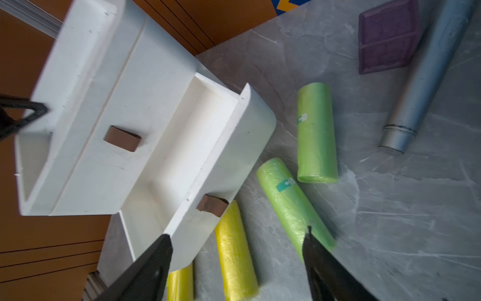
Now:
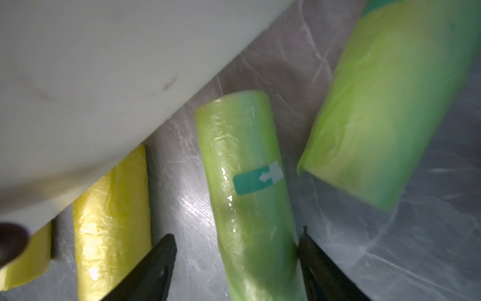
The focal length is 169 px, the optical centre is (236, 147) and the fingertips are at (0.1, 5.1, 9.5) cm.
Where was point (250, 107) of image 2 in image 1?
[274, 163]
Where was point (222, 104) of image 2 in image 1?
[264, 165]
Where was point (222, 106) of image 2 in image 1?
[264, 165]
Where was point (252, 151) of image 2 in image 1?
[280, 176]
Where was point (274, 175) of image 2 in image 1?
[291, 182]
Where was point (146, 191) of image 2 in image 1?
[242, 226]
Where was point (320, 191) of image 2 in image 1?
[320, 190]
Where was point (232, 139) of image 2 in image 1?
[271, 174]
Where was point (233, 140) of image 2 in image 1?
[272, 174]
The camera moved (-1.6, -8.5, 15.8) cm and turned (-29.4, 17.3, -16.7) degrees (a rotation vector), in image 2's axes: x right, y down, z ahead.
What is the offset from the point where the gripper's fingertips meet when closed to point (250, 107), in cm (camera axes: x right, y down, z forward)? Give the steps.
In image 1: (274, 163)
Lens distortion: small, but non-square pixels can throw off triangulation
Depth by eye ≈ 8.9 cm
Right of the camera = (x - centre x) · depth / focal length = (250 - 236) · 8.9 / 169 = 0.7 cm
Down from the camera = (y - centre y) · depth / focal length = (107 - 147) · 8.9 / 169 = -2.1 cm
From the fingertips = (right, down, depth) - fingertips = (0.7, -2.1, 8.9) - (0.1, 5.1, 9.5) = (0.6, -7.2, -0.6) cm
Would the fingertips close on that exact spot? no
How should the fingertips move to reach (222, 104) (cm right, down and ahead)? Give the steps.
In image 1: (264, 165)
Lens distortion: small, but non-square pixels can throw off triangulation
Depth by eye ≈ 8.8 cm
Right of the camera = (x - centre x) · depth / focal length = (222 - 236) · 8.8 / 169 = -0.7 cm
Down from the camera = (y - centre y) · depth / focal length = (104 - 147) · 8.8 / 169 = -2.2 cm
From the fingertips = (right, down, depth) - fingertips = (-0.7, -2.2, 8.8) - (0.1, 5.1, 9.5) = (-0.8, -7.3, -0.7) cm
Would the fingertips close on that exact spot? no
